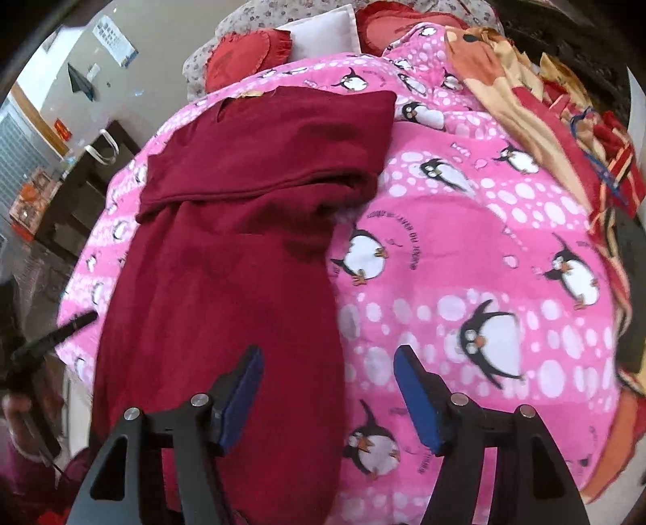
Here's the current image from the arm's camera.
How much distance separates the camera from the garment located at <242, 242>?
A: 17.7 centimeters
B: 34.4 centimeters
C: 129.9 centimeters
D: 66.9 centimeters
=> A: 17.7 centimeters
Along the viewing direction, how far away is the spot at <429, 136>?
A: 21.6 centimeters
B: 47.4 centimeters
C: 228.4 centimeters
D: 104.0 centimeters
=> A: 21.6 centimeters
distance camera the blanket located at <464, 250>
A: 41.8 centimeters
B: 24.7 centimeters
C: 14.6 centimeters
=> C: 14.6 centimeters
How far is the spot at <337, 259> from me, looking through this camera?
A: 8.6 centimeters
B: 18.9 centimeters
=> B: 18.9 centimeters
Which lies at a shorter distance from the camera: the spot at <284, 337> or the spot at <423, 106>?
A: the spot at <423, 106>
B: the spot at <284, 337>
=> B: the spot at <284, 337>
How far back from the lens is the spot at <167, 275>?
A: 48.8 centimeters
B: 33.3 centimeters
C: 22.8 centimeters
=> C: 22.8 centimeters
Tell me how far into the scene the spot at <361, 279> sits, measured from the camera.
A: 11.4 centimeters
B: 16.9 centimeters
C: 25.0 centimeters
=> B: 16.9 centimeters
